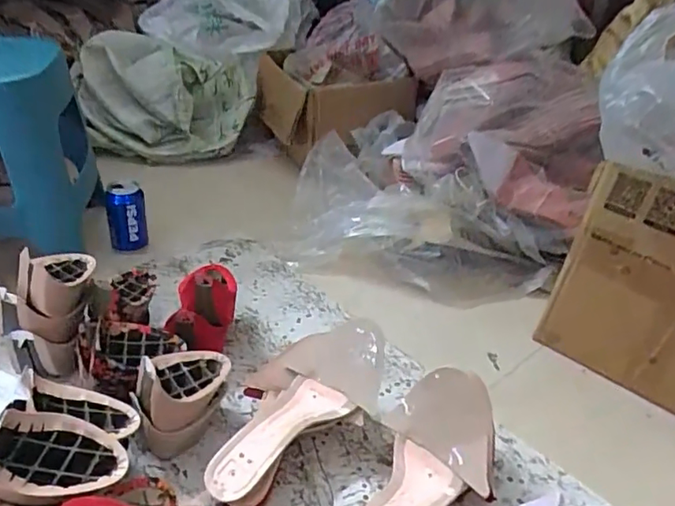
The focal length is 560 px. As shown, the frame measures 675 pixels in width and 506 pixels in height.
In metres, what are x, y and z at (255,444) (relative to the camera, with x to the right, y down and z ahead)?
(-0.086, 0.201, 0.576)

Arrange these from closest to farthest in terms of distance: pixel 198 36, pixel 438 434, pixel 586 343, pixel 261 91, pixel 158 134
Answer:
pixel 438 434, pixel 586 343, pixel 158 134, pixel 261 91, pixel 198 36

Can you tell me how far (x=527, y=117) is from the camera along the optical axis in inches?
43.15

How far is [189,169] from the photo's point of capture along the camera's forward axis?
4.114ft

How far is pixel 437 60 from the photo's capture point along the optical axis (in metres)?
1.34

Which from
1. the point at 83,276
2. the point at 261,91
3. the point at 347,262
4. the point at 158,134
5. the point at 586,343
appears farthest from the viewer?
the point at 261,91

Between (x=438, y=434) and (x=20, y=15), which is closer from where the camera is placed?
(x=438, y=434)

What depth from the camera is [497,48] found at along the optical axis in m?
1.22

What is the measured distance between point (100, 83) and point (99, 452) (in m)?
0.98

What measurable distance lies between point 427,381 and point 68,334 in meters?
0.45

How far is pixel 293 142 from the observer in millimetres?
1294

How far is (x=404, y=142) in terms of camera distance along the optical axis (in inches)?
42.86

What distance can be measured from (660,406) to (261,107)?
102.4 centimetres

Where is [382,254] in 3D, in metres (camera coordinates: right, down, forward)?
(0.073, 0.005, 0.953)

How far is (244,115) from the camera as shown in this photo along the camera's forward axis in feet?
4.36

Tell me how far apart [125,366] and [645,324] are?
0.65m

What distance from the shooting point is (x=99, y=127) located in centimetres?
121.7

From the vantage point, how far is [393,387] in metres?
0.76

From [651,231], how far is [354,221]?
41.5 cm

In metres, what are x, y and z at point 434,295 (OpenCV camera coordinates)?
(0.157, 0.072, 0.946)

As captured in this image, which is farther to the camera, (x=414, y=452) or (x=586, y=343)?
(x=586, y=343)

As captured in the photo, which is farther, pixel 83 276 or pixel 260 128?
pixel 260 128

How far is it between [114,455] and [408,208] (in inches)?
24.51
